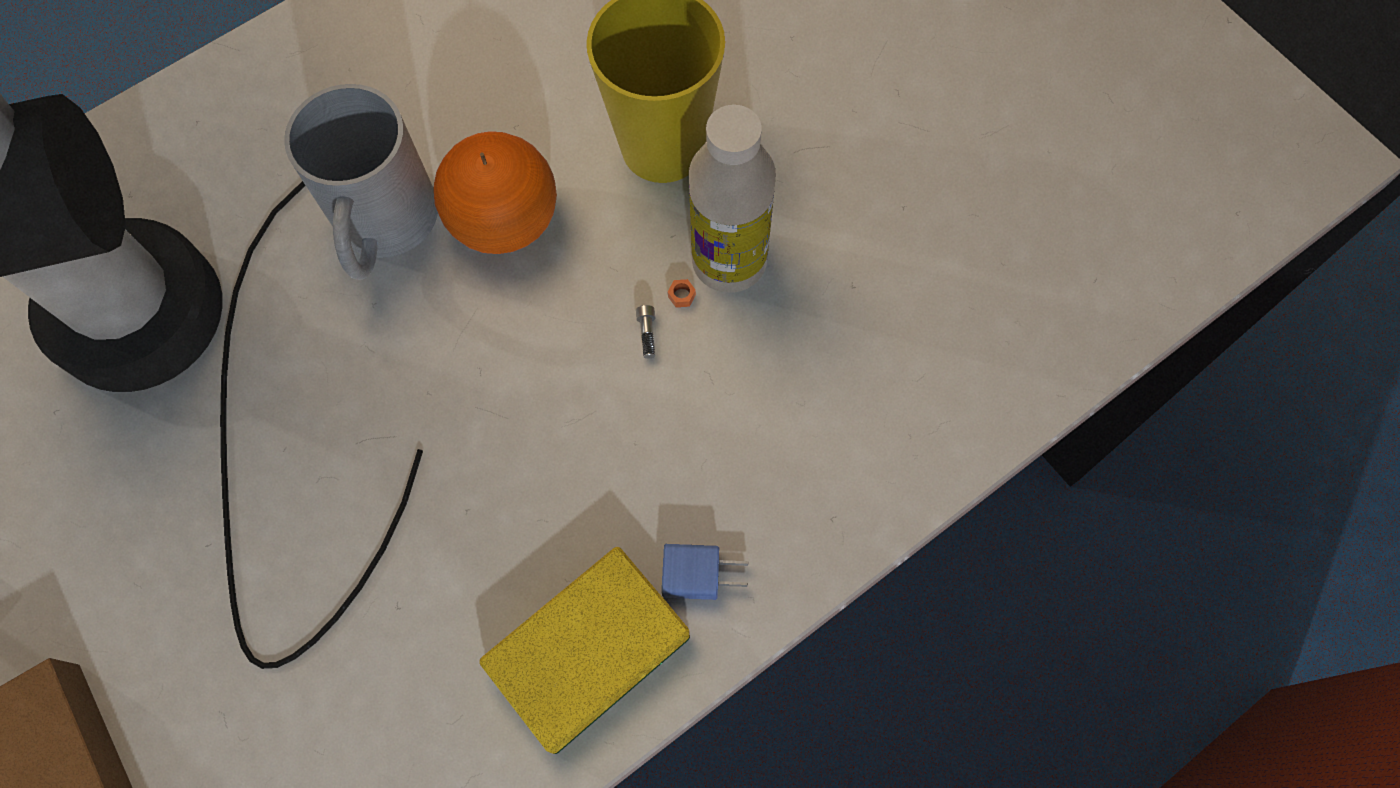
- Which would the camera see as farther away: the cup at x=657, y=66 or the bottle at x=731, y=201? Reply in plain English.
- I think the cup.
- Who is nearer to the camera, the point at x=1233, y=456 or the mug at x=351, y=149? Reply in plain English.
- The mug at x=351, y=149 sits closer.
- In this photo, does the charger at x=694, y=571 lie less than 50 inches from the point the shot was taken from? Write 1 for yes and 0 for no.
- 1
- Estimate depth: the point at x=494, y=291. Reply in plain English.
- Somewhere near 29.2 inches.
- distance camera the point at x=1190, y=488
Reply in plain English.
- About 59.4 inches.
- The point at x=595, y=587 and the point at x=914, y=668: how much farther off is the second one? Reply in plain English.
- Roughly 30.7 inches farther from the camera.
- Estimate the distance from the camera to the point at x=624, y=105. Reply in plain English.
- The point at x=624, y=105 sits about 26.6 inches away.
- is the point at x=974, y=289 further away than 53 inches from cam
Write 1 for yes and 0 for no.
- 0
